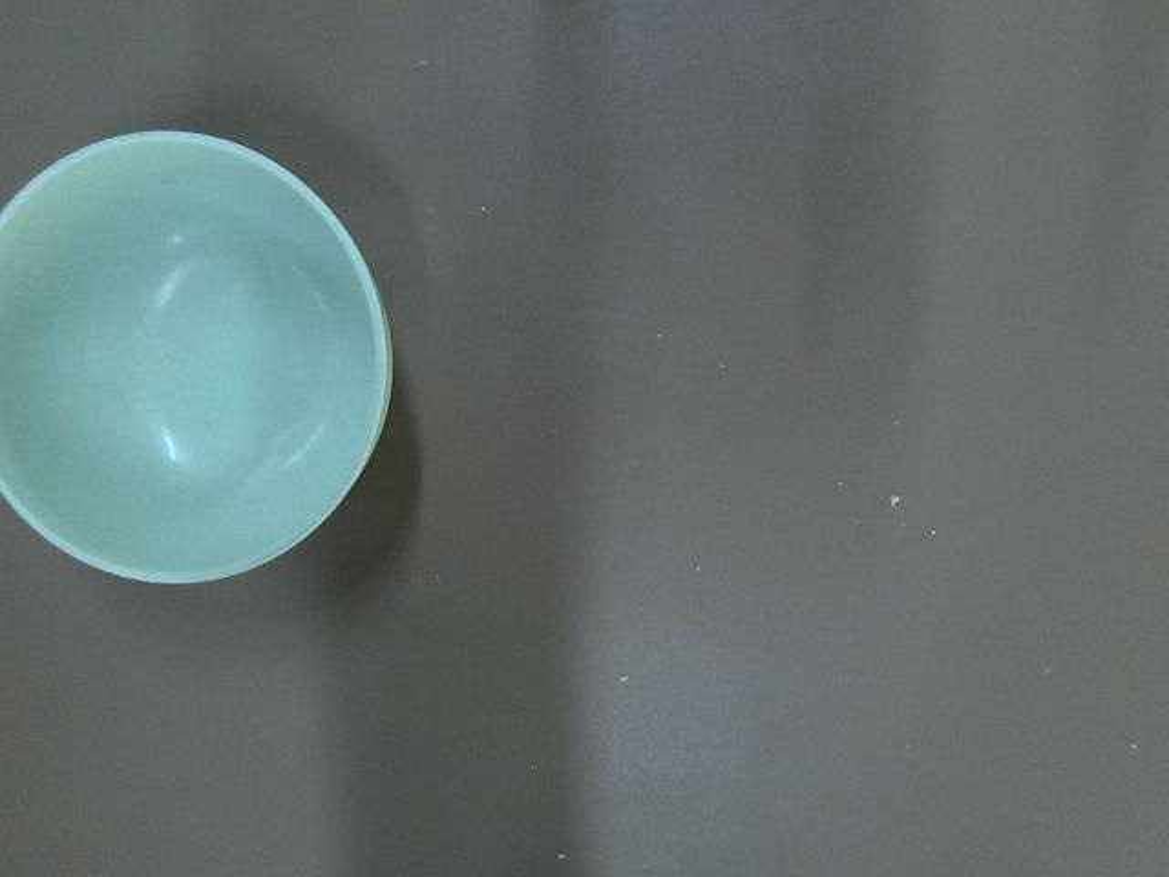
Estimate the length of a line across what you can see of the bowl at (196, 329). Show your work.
Actual size ≈ 13.5 cm
Edges: (195, 134), (195, 581)
Size in pixels = 581 - 134 = 447 px
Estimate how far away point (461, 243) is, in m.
0.299
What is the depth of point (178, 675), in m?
0.317
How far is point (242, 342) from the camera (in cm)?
30.7
